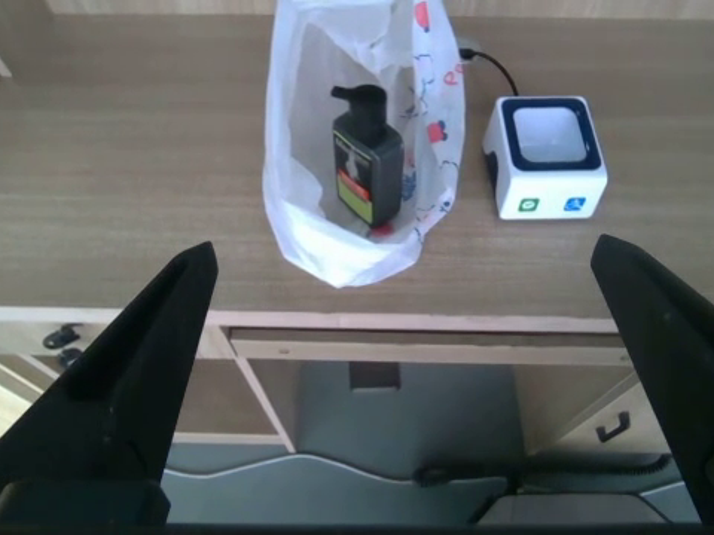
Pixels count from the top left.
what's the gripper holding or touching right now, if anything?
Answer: nothing at all
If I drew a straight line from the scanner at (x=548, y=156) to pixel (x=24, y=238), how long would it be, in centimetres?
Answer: 51.9
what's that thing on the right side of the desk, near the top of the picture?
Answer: it's a small white box-shaped device with a dark-framed window on top and a black cable behind it.
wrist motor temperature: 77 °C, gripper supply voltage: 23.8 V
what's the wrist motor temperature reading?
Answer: the wrist motor is at 77 °C.
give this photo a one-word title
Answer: countertop
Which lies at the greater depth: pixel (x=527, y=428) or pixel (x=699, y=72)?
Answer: pixel (x=527, y=428)
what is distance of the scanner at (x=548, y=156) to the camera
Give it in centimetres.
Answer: 46.8
